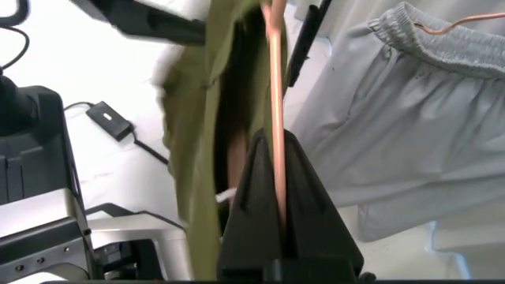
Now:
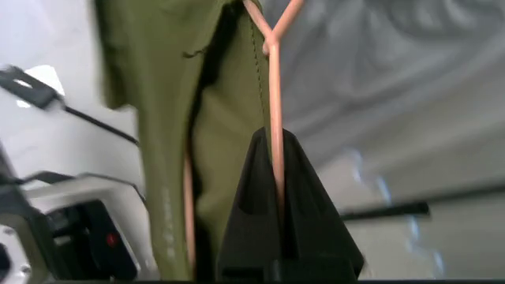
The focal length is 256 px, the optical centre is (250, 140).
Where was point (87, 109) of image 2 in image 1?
[153, 143]
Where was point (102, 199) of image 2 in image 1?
[153, 239]
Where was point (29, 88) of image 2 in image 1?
[112, 122]
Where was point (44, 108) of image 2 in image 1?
[120, 141]
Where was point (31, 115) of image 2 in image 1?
[110, 148]
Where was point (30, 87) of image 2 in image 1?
[112, 120]
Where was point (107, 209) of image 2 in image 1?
[157, 250]
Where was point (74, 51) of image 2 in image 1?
[152, 91]
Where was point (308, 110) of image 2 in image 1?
[379, 182]
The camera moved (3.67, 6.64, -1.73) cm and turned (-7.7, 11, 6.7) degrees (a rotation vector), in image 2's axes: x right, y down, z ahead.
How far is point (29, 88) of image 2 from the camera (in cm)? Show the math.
In image 1: (112, 122)
Lens distortion: small
With the camera's turn undone = (112, 122) rotated by (7.7, -11, -6.7) degrees = (34, 104)
Parallax in y = 104 - 88 = 16 px
Pixels from centre = 104 - 140 = -36 px
Depth = (focal length * move down - pixels from centre * move ahead) / parallax = (256 * 6.64 - (-36) * (-1.73)) / 16 = (1699.84 - 62.28) / 16 = 1637.56 / 16 = 102.3 cm
